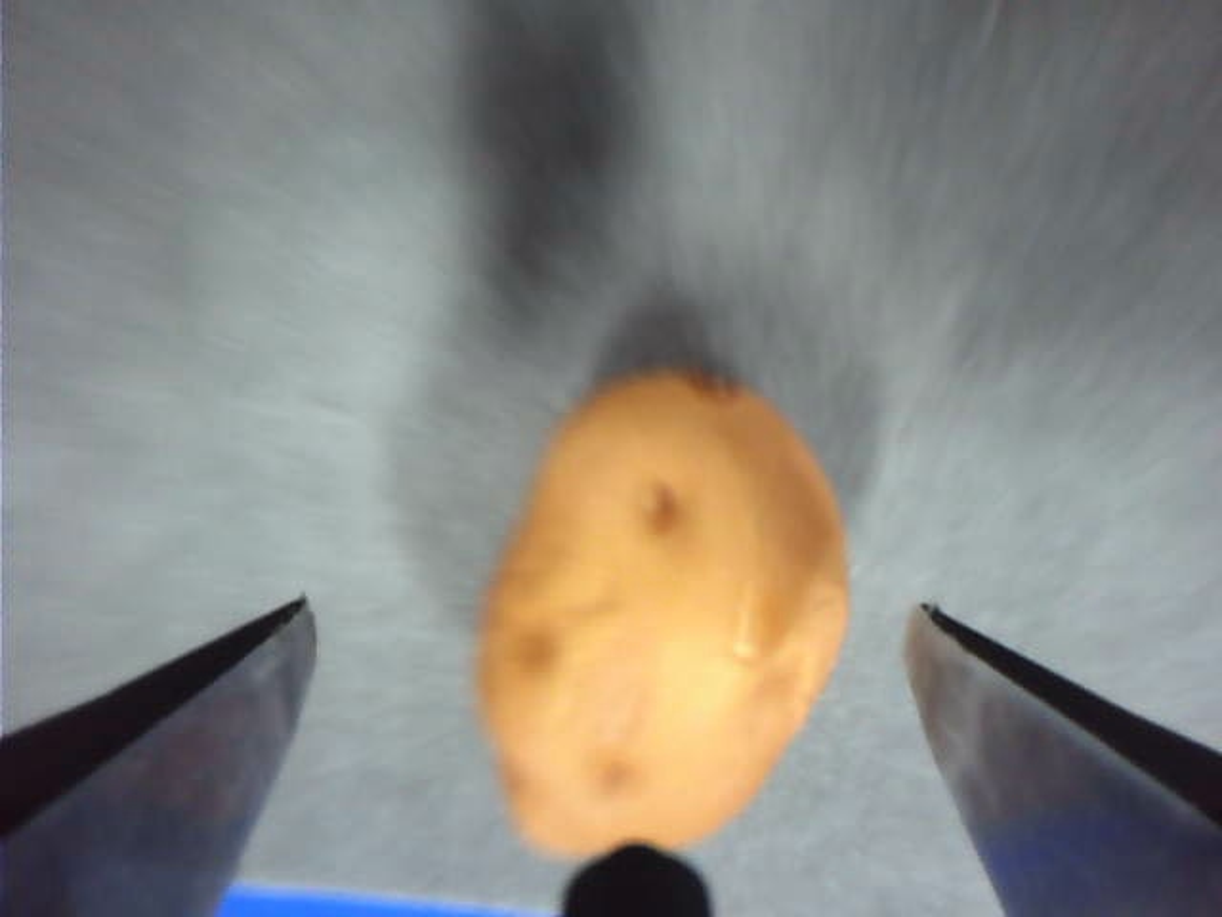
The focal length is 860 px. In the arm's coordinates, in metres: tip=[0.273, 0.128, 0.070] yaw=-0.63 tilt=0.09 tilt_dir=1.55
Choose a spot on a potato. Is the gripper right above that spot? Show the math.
Potato: at (661, 610)
Where the gripper would land: (630, 578)
Error right in the image ≈ 0.006 m
Error up in the image ≈ -0.004 m
Image right, in the arm's axes = (cos(yaw), sin(yaw)) = (cos(-0.63), sin(-0.63)) = (0.808, -0.589)
Image up, in the arm's axes = (-sin(yaw), cos(yaw)) = (0.589, 0.808)
Move = error right × image right + error up × image up = 0.006 × (0.808, -0.589) + (-0.004) × (0.589, 0.808) = (0.002, -0.007) m
Target = tip + move = (0.273, 0.128) + (0.002, -0.007) = (0.275, 0.121) m
Distance to move = √(0.002² + (-0.007)²) = 0.007 m
Lined up (within 0.02 m)? 0.007 < 0.02, so yes
